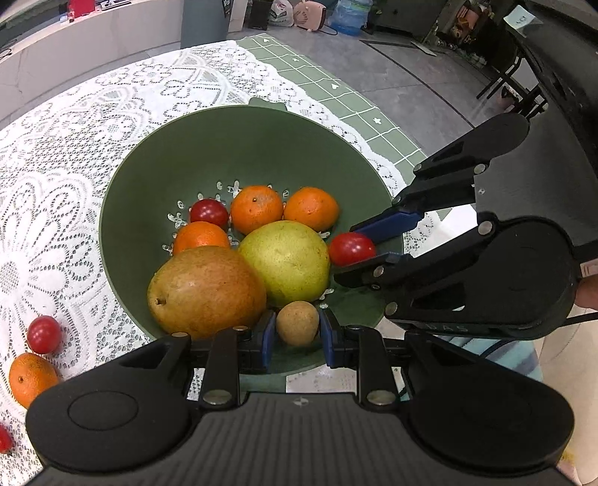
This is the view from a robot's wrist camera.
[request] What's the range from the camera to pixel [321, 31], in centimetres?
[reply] 161.4 centimetres
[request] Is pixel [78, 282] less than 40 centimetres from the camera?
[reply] yes
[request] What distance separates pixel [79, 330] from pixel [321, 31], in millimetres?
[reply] 2258 millimetres
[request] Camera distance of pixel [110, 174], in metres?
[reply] 0.234 metres
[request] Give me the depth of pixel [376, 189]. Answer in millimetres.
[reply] 207 millimetres
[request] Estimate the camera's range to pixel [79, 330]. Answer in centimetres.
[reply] 16.6 centimetres
